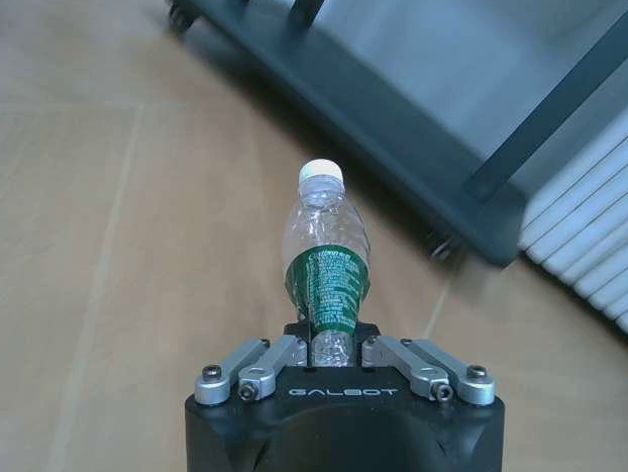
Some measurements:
is the point at (615, 205) closer than 300 mm to the camera
A. No
B. Yes
-> A.
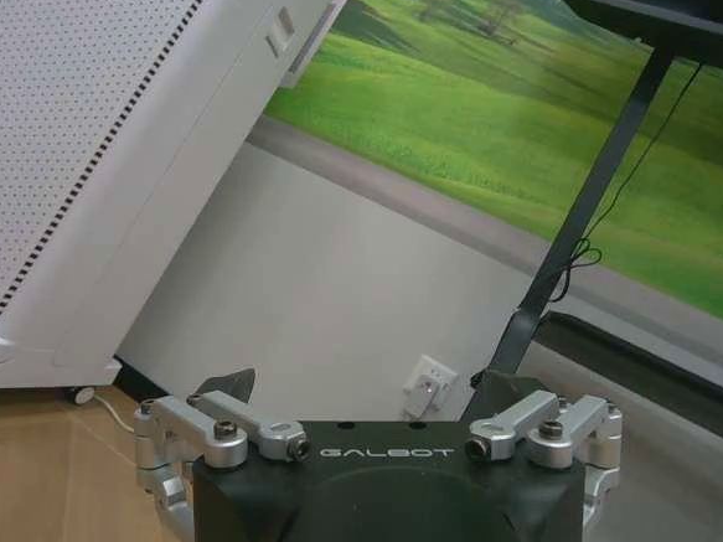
is the point at (323, 248) closer than 900 mm to the camera
A. Yes
B. No
-> B.
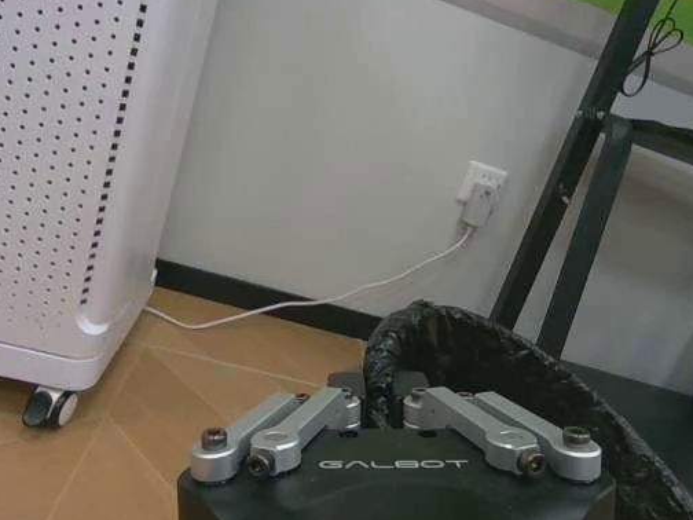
is the point at (30, 476) closer than 400 mm to the camera
A. No
B. Yes
-> A.
